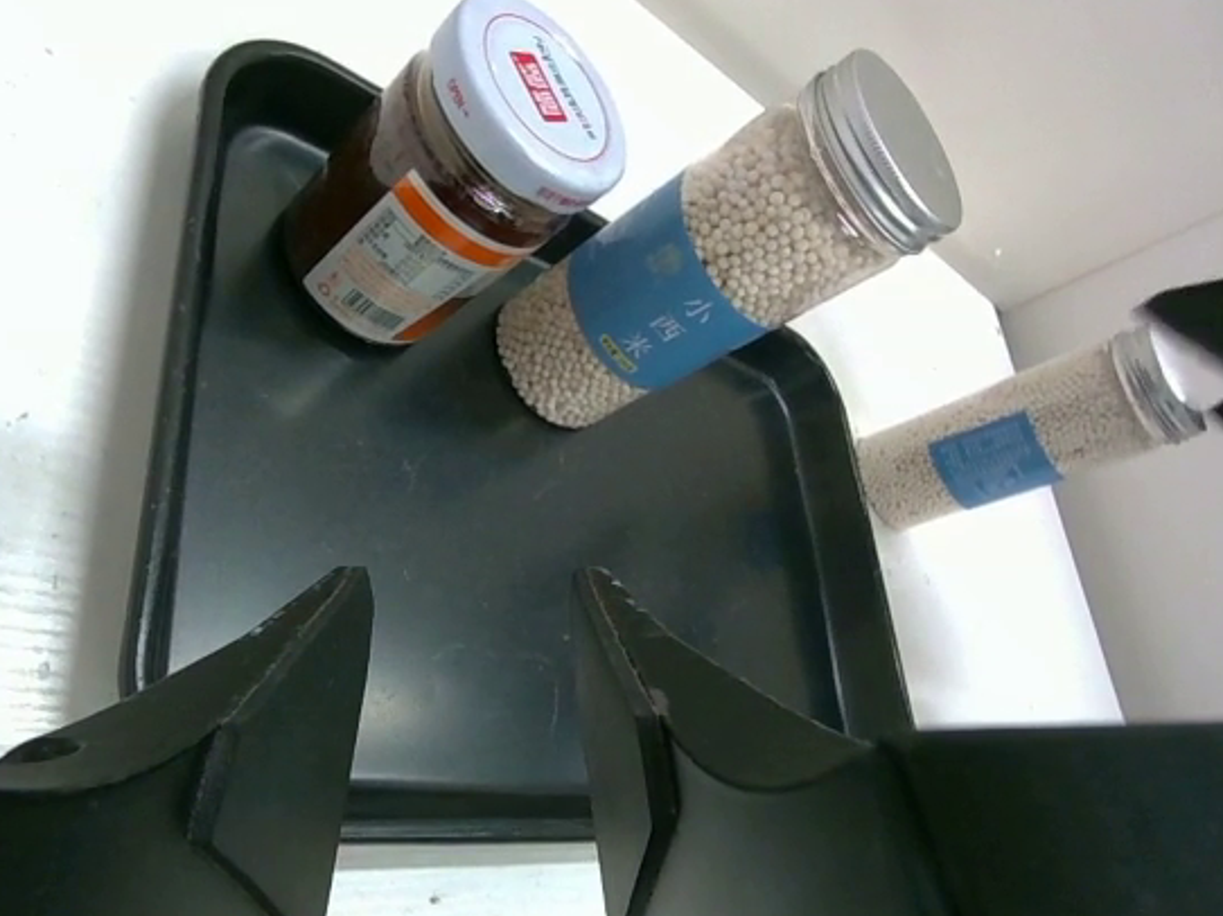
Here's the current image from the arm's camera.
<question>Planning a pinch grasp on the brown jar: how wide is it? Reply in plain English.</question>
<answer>Just about 2.3 in.</answer>
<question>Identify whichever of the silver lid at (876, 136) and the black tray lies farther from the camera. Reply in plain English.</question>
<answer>The black tray sits farther back.</answer>
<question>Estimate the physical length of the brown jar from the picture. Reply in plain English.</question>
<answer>Looks like 4.1 in.</answer>
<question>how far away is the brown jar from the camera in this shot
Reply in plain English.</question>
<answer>Its depth is about 8.4 in.</answer>
